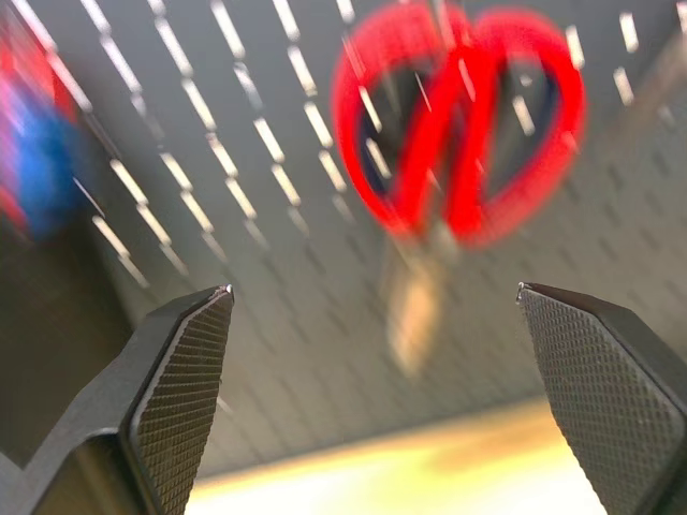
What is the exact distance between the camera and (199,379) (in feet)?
0.266

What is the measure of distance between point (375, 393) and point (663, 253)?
0.195 meters

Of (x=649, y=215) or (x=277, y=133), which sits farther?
(x=649, y=215)

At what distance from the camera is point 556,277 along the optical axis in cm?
24.0

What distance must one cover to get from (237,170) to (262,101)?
0.108 ft

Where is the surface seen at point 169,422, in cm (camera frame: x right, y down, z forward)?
(-2.7, 2.6, 6.7)

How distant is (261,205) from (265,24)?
0.077 meters

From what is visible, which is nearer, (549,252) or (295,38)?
(295,38)

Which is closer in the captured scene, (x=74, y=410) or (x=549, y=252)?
(x=74, y=410)

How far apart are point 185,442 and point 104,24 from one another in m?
0.161

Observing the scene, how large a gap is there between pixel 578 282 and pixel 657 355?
0.648 ft

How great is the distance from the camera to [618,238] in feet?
0.740

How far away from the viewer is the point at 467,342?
271mm

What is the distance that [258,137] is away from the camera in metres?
0.182

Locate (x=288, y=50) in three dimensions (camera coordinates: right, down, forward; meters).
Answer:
(-0.021, -0.082, 0.165)

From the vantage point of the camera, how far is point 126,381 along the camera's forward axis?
6.3 centimetres

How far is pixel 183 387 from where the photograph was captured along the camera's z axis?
7.3cm

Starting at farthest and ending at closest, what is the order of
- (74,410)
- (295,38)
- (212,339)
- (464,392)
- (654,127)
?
(464,392) > (654,127) > (295,38) > (212,339) > (74,410)

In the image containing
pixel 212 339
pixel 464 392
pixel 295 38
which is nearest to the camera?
pixel 212 339

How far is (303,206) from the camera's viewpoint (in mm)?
202

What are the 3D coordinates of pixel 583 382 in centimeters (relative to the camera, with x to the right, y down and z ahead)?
(4.5, 2.3, 7.8)

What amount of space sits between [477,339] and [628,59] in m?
0.169

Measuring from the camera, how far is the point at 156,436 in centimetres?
6.3
